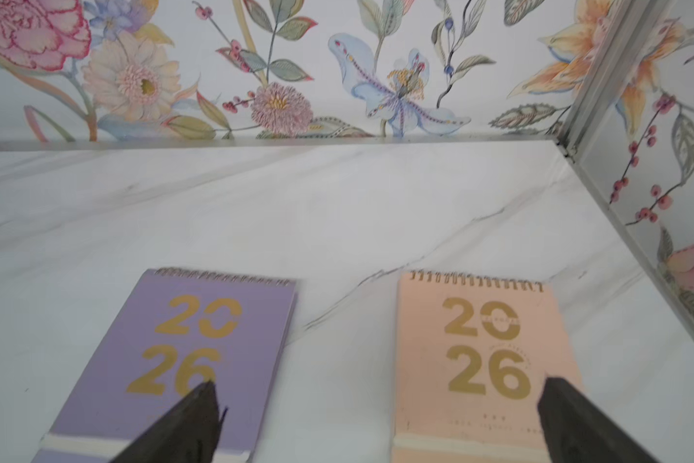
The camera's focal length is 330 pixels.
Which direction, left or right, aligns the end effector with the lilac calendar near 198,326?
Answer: Left for the lilac calendar near 198,326.
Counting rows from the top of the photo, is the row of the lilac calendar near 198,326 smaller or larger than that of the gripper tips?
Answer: The row number is smaller for the lilac calendar near 198,326.
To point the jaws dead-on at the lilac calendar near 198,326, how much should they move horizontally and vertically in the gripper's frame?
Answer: Shift 16.6 cm to the left and 12.7 cm down.
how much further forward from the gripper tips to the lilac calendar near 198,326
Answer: 16.3 cm or so.
